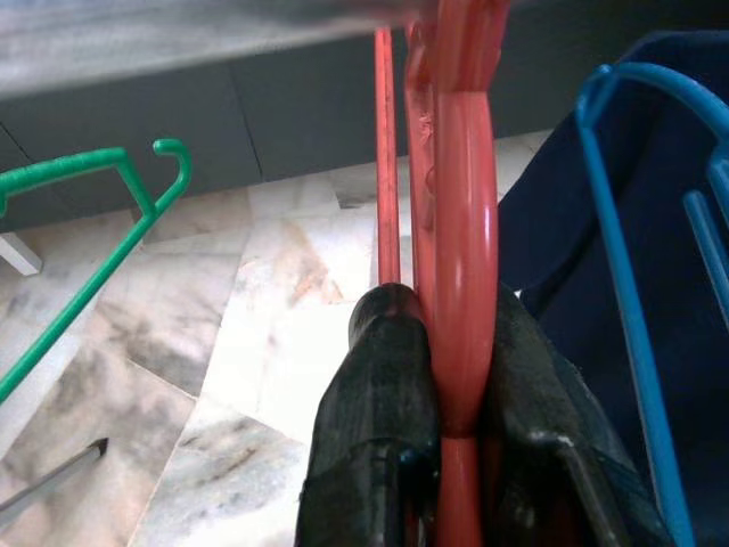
**Question:** What's the distance from my viewpoint to pixel <280, 351> (centimeters)? Round it.
**Answer:** 92 cm.

**Question:** What's the distance from my viewpoint to pixel <7, 516> (centimeters)? Round it.
**Answer:** 65 cm.

**Question:** What's the distance from my viewpoint to pixel <81, 419> (centimeters)? Round it.
**Answer:** 87 cm.

**Question:** What's the distance from my viewpoint to pixel <247, 296> (centimeters)? Round it.
**Answer:** 100 cm.

**Question:** What's the distance from my viewpoint to pixel <201, 271> (centimeters)? Round it.
**Answer:** 105 cm.

**Question:** What's the distance from my viewpoint to pixel <230, 388> (centimeters)? Round it.
**Answer:** 89 cm.

